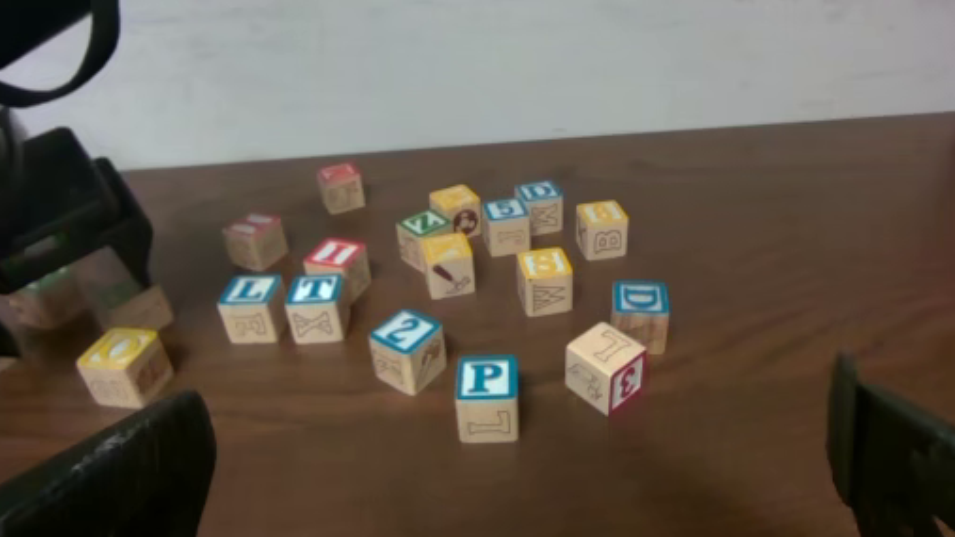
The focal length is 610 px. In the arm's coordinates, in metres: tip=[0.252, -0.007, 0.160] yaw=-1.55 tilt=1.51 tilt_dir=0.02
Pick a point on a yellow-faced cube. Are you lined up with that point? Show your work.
Yellow-faced cube: pixel (127, 370)
Where the gripper would land if it went straight down: below the picture
Gap right in the picture ≈ -0.208 m
Gap up in the picture ≈ 0.172 m
Picture right, in the arm's axes = (cos(yaw), sin(yaw)) = (cos(-1.55), sin(-1.55)) = (0.021, -1.000)
Picture up, in the arm's axes = (-sin(yaw), cos(yaw)) = (1.000, 0.021)
Move = gap right × picture right + gap up × picture up = -0.208 × (0.021, -1.000) + 0.172 × (1.000, 0.021) = (0.168, 0.212) m
New position = tip + move = (0.252, -0.007) + (0.168, 0.212) = (0.420, 0.205) m
Distance to move = √(0.168² + 0.212²) = 0.270 m
Lined up (within 0.02 m)? 0.270 ≥ 0.02, so no
